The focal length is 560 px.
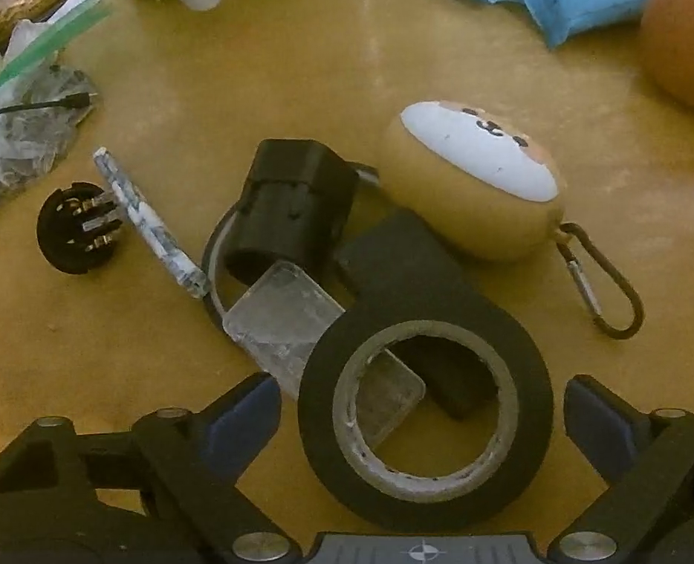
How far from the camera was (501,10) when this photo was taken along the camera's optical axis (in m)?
0.279

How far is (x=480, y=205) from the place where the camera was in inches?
6.69

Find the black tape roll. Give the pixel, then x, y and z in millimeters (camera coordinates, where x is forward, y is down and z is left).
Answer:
(426, 434), at (176, 50, -25)

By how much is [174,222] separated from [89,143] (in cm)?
10.1

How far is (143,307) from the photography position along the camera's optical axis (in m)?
0.226

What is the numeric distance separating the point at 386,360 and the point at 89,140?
0.762 ft

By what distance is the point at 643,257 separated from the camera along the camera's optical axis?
18.9 cm

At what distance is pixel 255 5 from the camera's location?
0.330m

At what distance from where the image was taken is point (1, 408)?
217mm

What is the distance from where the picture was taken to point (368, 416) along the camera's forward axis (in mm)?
168

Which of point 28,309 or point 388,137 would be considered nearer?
point 388,137

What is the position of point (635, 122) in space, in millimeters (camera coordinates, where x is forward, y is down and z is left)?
(221, -73, -131)

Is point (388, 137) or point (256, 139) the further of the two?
point (256, 139)

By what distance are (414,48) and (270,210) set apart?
0.144 metres

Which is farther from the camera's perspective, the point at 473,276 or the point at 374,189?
the point at 374,189

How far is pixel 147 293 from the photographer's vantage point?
0.750 feet

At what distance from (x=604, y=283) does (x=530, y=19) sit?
0.557 ft

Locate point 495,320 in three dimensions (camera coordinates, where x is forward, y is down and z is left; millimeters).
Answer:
(150, 11, -41)

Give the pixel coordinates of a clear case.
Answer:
(287, 319)
